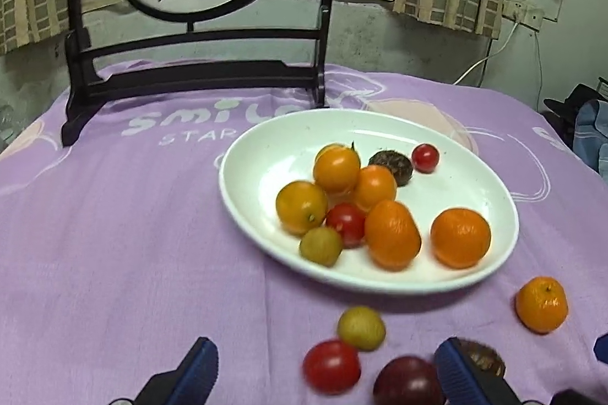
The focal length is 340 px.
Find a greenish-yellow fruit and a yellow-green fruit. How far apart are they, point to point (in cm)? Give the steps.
Greenish-yellow fruit: pixel (321, 246), depth ≈ 20.9 cm
Yellow-green fruit: pixel (361, 327), depth ≈ 18.4 cm
Difference in the image plane ≈ 5.0 cm
Depth difference = 20.9 - 18.4 = 2.5 cm
Total distance = sqrt(difference in the image plane^2 + depth difference^2) = sqrt(5.0^2 + 2.5^2) = 5.6 cm
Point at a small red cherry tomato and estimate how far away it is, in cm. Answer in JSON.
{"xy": [424, 158], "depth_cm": 32.0}
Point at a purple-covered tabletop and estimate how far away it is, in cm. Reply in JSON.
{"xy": [79, 260], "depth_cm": 20.7}
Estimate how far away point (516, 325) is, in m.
0.217
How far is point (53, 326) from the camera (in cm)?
16.8
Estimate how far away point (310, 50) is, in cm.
91.5
